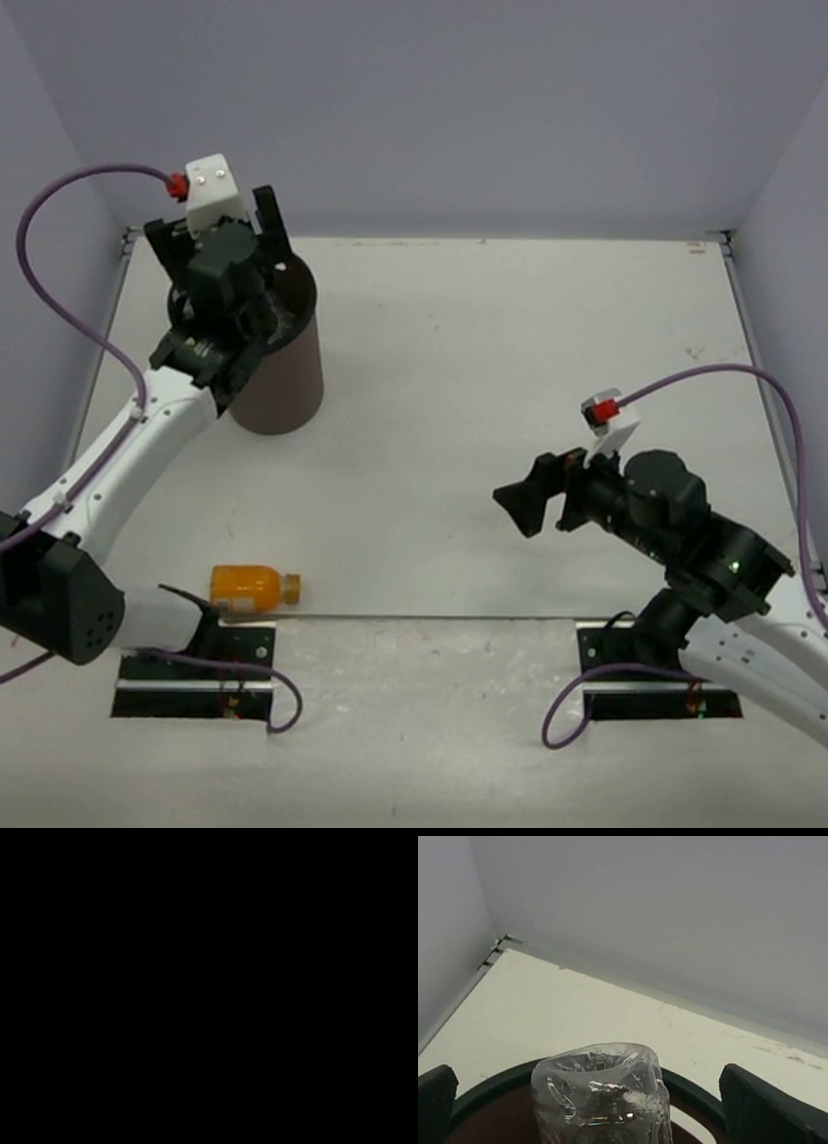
fingertip distance (the bin seen at x=696, y=1097) = 11.6cm
